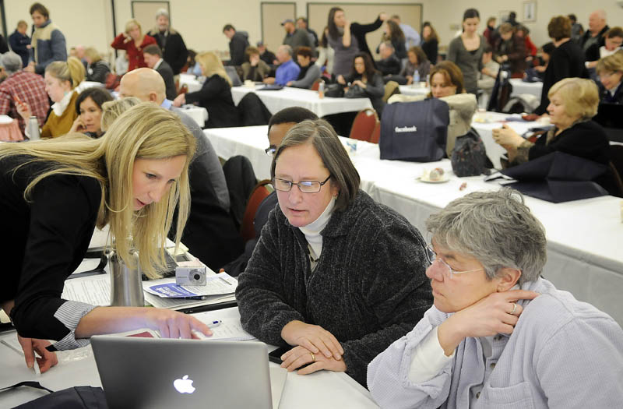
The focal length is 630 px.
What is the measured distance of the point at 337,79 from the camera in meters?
8.09

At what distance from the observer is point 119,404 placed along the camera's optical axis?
1217 mm

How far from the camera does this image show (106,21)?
1488 centimetres

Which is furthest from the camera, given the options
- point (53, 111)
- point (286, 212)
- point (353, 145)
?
point (53, 111)

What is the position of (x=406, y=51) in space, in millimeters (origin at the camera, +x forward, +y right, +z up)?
(11195, 1688, 2715)

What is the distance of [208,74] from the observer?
7.02 metres

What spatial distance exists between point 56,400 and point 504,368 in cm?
88

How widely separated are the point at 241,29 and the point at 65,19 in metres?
4.20

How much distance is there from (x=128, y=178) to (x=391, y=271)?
70 centimetres

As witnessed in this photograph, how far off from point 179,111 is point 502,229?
271 centimetres

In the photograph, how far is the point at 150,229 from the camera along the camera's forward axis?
1826 mm

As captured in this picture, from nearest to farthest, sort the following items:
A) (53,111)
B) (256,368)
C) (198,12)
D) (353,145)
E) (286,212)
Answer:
(256,368) < (286,212) < (353,145) < (53,111) < (198,12)

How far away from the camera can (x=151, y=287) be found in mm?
2006

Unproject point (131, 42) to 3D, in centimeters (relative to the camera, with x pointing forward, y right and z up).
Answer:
(827, -236, 212)

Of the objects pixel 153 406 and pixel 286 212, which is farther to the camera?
pixel 286 212

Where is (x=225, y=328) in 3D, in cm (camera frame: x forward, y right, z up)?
(175, -24, -34)

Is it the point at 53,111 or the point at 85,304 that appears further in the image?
the point at 53,111

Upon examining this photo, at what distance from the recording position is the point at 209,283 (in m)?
2.07

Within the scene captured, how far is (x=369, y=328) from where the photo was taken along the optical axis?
5.63 ft

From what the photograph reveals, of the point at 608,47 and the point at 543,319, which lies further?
the point at 608,47

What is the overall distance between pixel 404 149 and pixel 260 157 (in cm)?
106

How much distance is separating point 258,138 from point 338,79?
3294mm

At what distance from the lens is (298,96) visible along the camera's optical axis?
23.2ft
